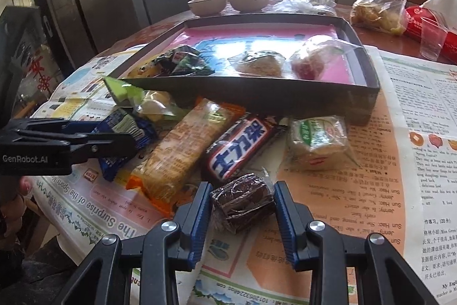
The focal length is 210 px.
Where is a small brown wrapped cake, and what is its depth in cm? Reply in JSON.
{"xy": [242, 195], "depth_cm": 10.3}
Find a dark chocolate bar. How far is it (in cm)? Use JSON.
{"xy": [238, 147], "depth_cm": 13.8}
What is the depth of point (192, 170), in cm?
13.2
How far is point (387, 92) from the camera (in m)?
0.187
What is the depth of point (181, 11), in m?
1.078
